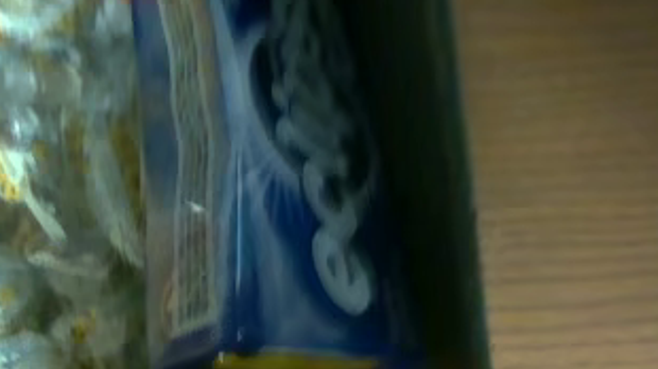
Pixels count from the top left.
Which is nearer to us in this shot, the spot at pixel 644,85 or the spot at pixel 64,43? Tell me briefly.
Going with the spot at pixel 64,43.
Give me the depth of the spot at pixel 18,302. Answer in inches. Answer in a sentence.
The camera is 4.2 inches from the spot at pixel 18,302.
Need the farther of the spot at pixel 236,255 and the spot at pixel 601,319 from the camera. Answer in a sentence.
That's the spot at pixel 601,319.
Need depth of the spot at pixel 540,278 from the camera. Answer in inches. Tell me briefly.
Approximately 7.2 inches.
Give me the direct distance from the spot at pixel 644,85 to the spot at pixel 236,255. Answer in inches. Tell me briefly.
Looks like 5.2 inches.
